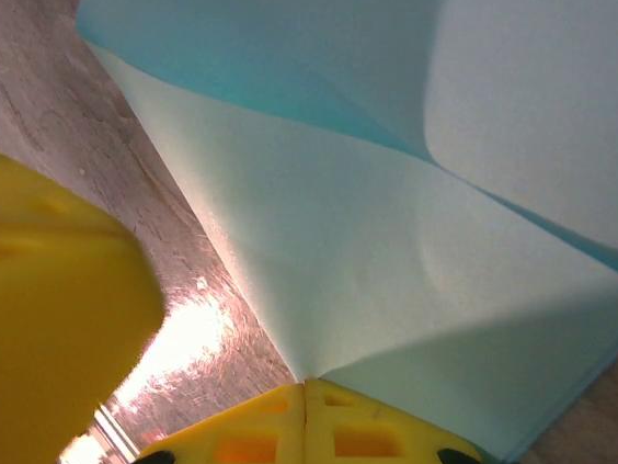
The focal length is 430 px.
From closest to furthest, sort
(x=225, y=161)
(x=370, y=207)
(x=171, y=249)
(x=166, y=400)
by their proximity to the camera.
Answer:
(x=370, y=207)
(x=225, y=161)
(x=171, y=249)
(x=166, y=400)

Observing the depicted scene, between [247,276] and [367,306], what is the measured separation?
0.032 metres

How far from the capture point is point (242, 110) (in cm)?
7.7

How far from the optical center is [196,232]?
10.3cm

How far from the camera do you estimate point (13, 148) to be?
0.620 ft

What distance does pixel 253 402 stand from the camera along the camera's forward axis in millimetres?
80

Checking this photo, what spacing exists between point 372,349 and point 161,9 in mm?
75

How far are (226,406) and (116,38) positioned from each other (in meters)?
0.104

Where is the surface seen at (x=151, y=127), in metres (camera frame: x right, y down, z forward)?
(-0.037, -0.024, 0.100)

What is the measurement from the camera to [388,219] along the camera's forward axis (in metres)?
0.063

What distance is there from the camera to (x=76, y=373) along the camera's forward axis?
0.154 feet

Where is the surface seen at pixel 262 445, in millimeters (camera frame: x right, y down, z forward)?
(-8, 36, 71)

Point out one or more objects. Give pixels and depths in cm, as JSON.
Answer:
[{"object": "paper", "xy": [388, 251], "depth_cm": 6.5}]

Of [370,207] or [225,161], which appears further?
[225,161]

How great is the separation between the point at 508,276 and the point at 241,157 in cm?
5.1

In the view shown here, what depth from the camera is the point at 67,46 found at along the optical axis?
116 mm

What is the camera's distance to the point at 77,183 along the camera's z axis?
148 mm

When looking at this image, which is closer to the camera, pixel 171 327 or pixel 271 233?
pixel 271 233
